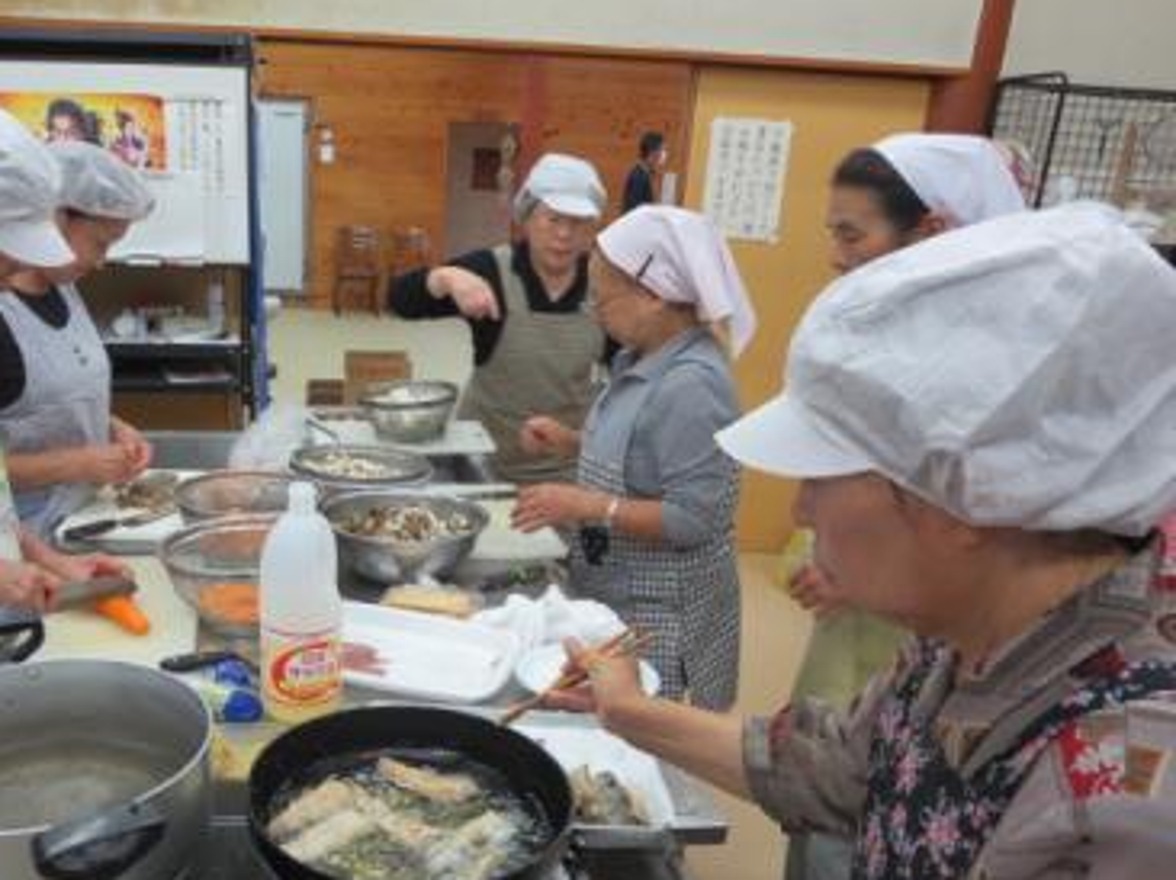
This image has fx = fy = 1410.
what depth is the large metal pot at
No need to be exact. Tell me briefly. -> Close to 116 cm.
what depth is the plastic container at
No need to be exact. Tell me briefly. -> Close to 146 cm.
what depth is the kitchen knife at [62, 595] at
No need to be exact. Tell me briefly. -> Close to 185 cm.
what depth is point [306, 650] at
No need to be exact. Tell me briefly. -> Close to 146 cm.
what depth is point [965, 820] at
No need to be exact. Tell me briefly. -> Close to 105 cm.
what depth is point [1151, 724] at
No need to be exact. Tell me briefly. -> Close to 93 cm.
